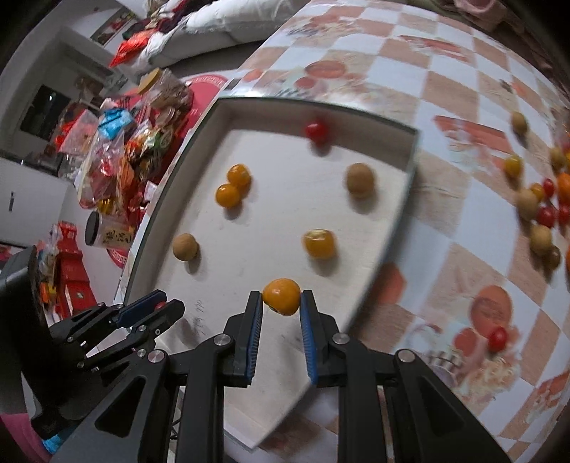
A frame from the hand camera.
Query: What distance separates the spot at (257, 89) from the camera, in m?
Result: 0.227 m.
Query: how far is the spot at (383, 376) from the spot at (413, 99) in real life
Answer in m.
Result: 0.233 m.
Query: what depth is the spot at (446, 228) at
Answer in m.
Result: 0.133 m.
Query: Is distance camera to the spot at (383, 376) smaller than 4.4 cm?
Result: No.
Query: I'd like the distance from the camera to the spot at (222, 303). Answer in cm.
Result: 18.9 cm.
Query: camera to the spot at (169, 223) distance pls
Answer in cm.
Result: 22.6 cm.
